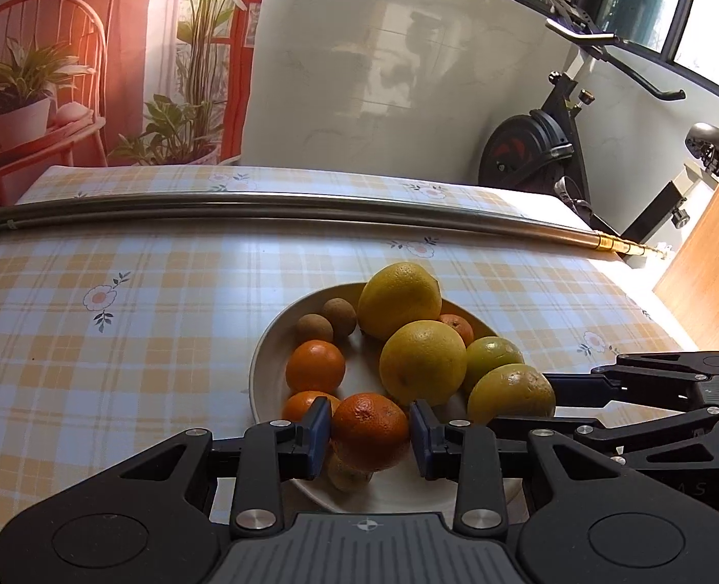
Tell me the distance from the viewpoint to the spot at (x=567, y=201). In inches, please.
About 33.9 in.
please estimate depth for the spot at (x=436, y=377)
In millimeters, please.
The spot at (x=436, y=377) sits about 221 mm away.
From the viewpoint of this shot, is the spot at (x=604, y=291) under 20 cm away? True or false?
False.
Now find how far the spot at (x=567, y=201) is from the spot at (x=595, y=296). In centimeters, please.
It's about 54.9 cm.
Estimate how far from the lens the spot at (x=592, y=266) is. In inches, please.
Around 19.2 in.
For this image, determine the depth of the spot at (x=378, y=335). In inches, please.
Looks like 10.8 in.
